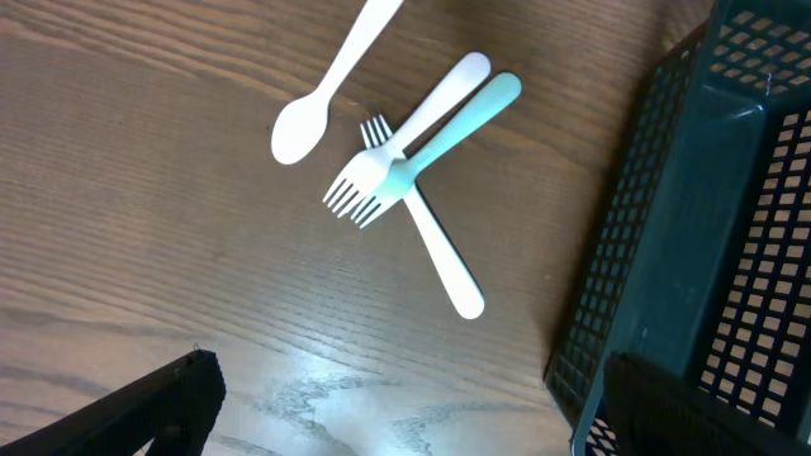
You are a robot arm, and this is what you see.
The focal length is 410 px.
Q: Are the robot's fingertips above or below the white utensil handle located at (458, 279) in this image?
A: Below.
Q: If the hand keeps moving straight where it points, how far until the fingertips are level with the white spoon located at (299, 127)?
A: Approx. 22.6 centimetres.
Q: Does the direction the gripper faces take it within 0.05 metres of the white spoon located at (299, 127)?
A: no
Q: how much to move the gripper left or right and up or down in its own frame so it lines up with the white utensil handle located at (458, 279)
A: Right 3.7 centimetres; down 9.6 centimetres.
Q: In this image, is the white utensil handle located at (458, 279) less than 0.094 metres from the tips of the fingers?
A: no
